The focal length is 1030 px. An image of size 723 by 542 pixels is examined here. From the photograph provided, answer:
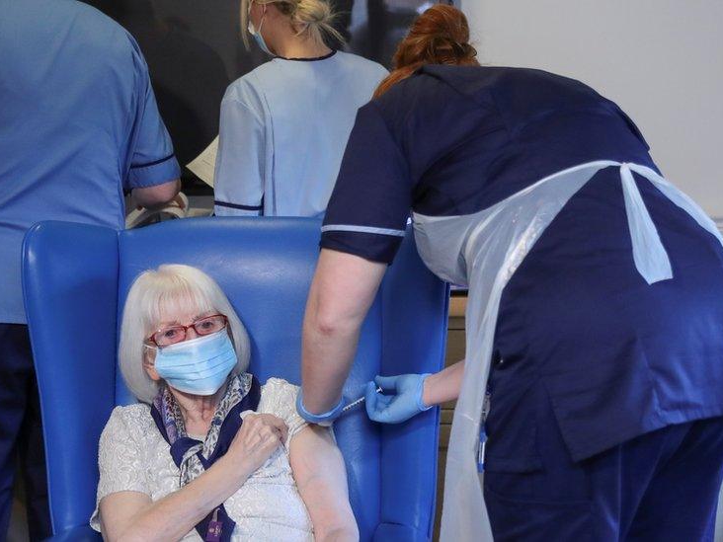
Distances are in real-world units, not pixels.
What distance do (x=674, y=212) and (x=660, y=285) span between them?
0.42 ft

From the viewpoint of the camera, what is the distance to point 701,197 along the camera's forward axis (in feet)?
8.80

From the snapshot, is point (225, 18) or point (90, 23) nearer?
point (90, 23)

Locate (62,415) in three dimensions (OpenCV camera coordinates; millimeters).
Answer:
(-458, 221, 1583)

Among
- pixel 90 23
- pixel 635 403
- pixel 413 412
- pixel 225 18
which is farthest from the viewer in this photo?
pixel 225 18

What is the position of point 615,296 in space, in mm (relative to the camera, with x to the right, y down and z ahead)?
(294, 30, 1193)

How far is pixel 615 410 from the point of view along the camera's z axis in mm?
1169

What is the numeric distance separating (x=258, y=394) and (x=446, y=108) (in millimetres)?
621

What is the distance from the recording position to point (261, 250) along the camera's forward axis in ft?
5.64

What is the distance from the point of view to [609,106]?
4.46 ft

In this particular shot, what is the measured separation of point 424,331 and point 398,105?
1.46ft

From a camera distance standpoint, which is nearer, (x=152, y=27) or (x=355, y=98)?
(x=355, y=98)

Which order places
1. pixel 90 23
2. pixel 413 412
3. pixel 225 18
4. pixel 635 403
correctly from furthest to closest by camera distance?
1. pixel 225 18
2. pixel 90 23
3. pixel 413 412
4. pixel 635 403

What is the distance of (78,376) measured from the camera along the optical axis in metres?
1.61

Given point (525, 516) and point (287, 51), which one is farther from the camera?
point (287, 51)

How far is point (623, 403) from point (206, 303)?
28.6 inches

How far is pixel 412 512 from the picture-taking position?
161cm

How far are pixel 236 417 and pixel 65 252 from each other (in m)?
0.37

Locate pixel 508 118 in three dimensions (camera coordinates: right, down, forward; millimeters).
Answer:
(181, -187, 1271)

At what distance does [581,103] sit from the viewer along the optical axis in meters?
1.32

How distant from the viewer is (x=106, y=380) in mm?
1695

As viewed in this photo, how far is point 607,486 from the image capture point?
3.87 feet

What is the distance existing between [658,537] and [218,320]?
742 mm
